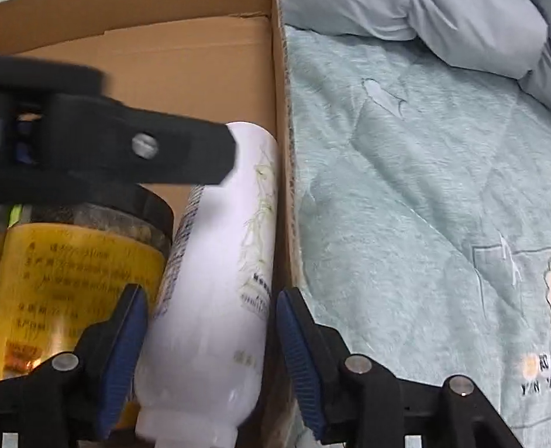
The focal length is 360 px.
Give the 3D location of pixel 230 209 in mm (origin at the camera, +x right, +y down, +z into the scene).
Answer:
(-17, -5, 132)

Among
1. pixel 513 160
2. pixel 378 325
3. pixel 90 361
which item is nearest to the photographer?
pixel 90 361

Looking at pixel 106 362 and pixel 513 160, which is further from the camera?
pixel 513 160

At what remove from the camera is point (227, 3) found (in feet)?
1.015

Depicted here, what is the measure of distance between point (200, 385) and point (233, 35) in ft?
1.012

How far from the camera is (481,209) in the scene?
0.229 m

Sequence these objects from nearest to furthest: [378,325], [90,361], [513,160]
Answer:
1. [90,361]
2. [378,325]
3. [513,160]

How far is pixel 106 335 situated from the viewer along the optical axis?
8.3cm

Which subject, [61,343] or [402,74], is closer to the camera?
[61,343]

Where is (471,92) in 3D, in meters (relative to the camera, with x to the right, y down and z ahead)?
(0.193, -0.117, 0.293)

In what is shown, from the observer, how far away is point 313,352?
8.7 centimetres

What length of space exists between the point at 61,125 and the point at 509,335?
0.250 metres

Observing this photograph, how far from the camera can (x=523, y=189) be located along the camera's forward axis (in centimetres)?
24.3

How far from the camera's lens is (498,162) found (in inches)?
10.04

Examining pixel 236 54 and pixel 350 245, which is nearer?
pixel 350 245

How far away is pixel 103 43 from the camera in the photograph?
309 mm

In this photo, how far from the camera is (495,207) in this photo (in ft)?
0.763

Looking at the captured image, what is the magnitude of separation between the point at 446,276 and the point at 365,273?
0.055 meters

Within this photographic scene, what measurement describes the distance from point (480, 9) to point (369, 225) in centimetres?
23.0

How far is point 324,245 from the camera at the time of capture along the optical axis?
211mm

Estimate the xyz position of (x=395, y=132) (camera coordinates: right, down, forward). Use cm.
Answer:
(9.0, -6.5, 24.9)

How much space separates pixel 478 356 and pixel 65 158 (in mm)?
224

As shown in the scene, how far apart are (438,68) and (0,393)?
383 millimetres
